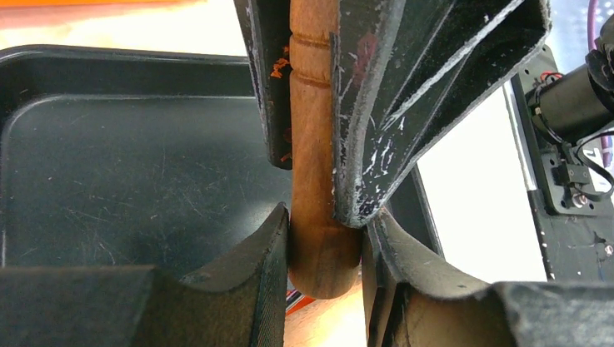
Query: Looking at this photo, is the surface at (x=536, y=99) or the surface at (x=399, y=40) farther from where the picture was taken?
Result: the surface at (x=536, y=99)
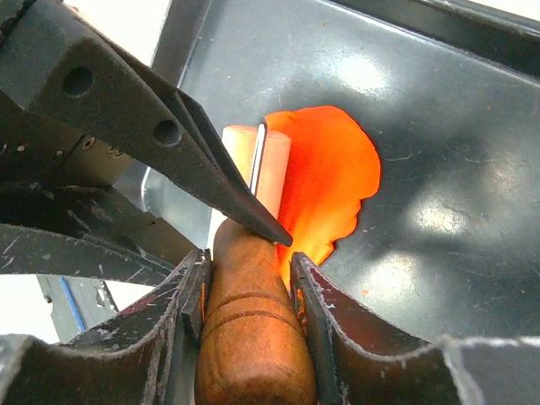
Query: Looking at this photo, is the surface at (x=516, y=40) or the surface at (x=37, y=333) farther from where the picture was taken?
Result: the surface at (x=37, y=333)
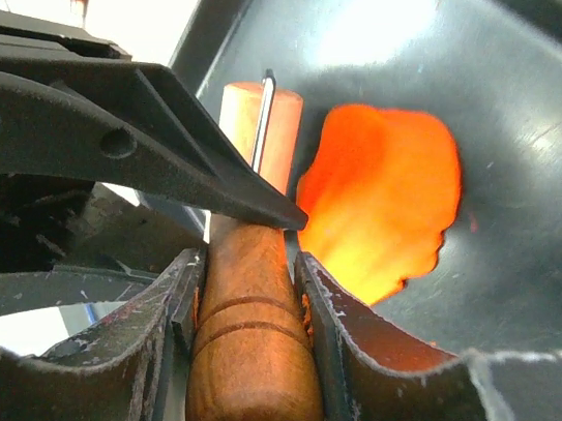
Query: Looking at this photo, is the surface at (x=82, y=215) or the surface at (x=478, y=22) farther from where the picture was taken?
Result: the surface at (x=478, y=22)
